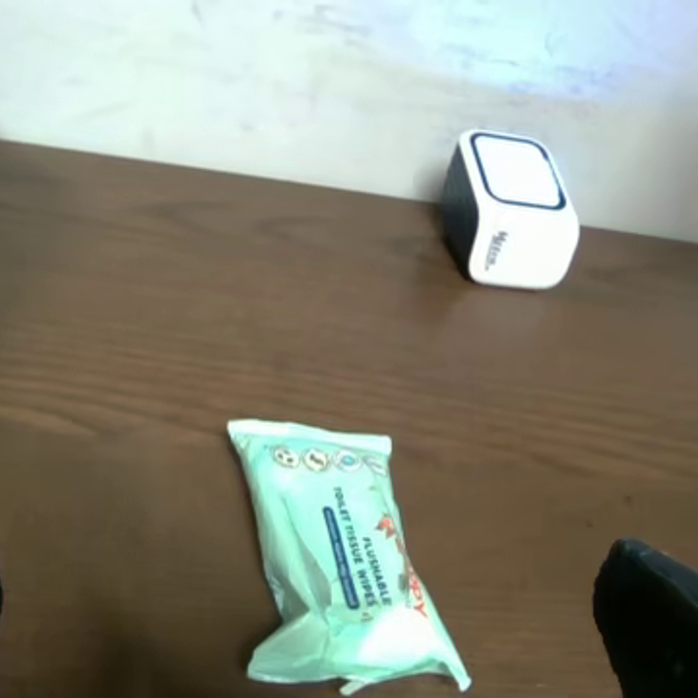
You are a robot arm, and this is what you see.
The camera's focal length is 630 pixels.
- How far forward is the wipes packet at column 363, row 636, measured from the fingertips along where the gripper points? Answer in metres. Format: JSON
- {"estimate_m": 0.090}
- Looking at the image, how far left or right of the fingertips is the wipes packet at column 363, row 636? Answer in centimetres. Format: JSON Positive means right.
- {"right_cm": 2.6}
